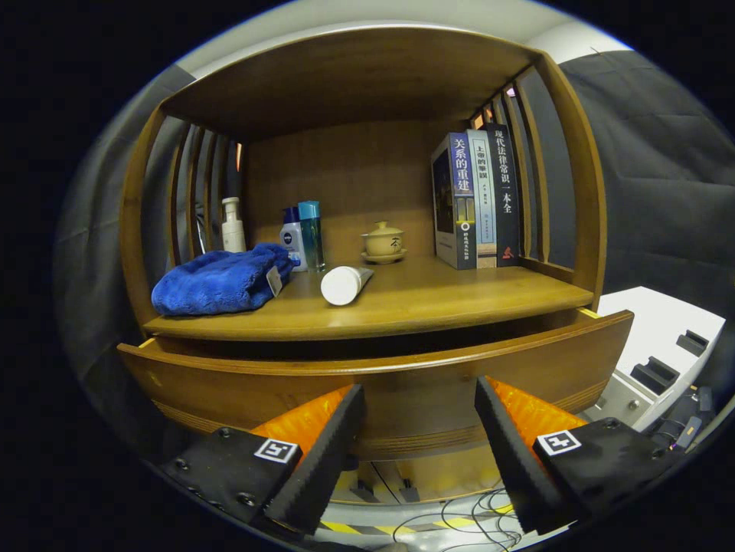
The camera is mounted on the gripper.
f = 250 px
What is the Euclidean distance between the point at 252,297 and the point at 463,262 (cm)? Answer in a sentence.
distance from the point at 252,297 to the point at 463,262 is roughly 30.2 cm
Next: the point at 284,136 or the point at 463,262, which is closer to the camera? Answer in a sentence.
In this photo, of the point at 284,136 and the point at 463,262, the one closer to the camera is the point at 463,262.
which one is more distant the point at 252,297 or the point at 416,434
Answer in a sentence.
In this photo, of the point at 252,297 and the point at 416,434, the more distant one is the point at 252,297.
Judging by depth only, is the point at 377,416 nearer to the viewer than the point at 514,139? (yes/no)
yes
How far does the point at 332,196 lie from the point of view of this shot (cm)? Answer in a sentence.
From the viewpoint of this photo, the point at 332,196 is 55.5 cm away.
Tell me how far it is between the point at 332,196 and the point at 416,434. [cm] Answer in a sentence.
A string stretched from the point at 332,196 to the point at 416,434 would measure 54.6 cm.
